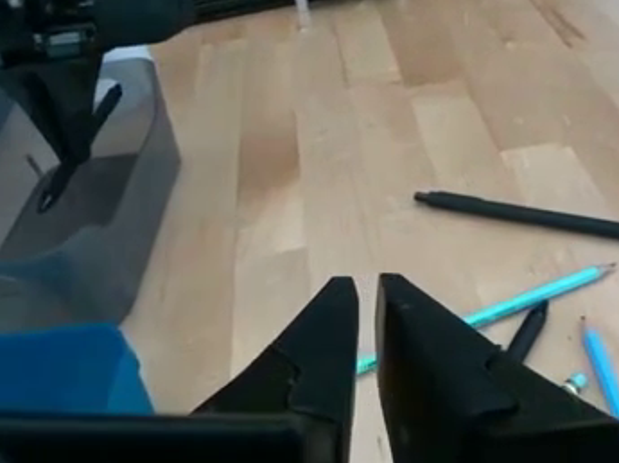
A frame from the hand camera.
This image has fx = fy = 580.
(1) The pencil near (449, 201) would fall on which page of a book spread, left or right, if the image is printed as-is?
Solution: right
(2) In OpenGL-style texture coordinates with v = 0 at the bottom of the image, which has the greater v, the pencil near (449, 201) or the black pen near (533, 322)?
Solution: the pencil
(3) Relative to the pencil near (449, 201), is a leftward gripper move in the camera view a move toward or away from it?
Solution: away from
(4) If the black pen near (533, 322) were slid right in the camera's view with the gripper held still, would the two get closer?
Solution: no
